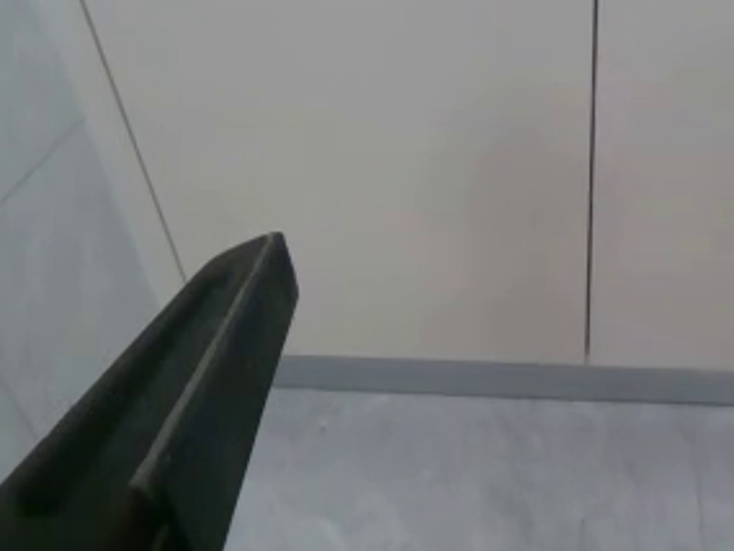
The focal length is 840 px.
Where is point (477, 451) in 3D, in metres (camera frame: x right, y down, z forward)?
(0.127, 0.206, 0.963)

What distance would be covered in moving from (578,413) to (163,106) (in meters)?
0.56

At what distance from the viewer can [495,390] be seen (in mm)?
1006

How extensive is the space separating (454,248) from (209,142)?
0.24 metres

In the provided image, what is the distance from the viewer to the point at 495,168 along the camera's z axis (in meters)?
0.74

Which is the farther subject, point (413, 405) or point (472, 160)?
point (413, 405)

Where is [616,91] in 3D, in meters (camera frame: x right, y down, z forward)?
(0.203, -0.152, 0.666)

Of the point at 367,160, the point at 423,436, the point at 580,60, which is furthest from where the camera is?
the point at 423,436

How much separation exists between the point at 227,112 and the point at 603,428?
1.771 feet

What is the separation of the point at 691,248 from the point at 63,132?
1.847 ft

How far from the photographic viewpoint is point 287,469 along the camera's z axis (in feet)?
3.25

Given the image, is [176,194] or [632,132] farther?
[176,194]

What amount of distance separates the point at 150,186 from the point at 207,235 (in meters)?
0.07

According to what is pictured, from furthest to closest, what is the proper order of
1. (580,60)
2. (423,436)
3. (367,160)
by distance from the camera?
(423,436), (367,160), (580,60)

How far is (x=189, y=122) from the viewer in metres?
0.78

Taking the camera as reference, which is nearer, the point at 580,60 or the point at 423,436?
the point at 580,60

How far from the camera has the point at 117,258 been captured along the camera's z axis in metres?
0.85

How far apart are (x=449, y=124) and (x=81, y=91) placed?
0.32m

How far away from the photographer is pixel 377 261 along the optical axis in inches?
33.22

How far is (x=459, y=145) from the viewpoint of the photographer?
73.6 centimetres

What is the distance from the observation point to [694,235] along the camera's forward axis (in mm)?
739

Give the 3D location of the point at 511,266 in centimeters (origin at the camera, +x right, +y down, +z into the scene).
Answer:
(14.0, -0.9, 81.4)

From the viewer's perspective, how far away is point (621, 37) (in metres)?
0.64
